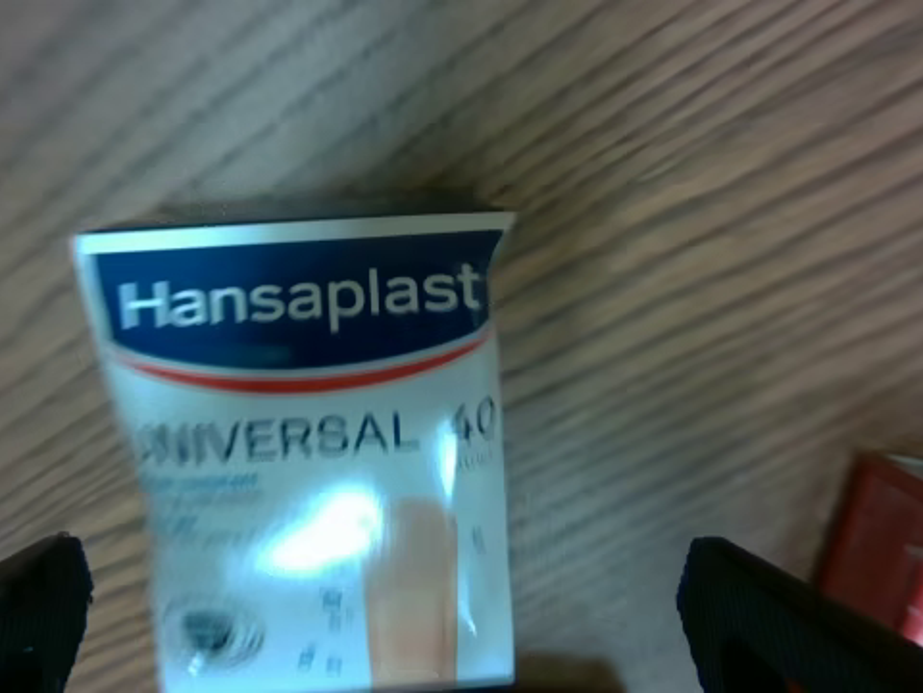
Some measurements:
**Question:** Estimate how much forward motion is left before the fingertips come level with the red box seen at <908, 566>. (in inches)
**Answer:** 1.6 inches

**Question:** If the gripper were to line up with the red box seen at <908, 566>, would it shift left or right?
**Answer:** Right

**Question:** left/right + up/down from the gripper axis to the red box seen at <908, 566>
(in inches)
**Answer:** Right 5.0 inches, down 1.5 inches

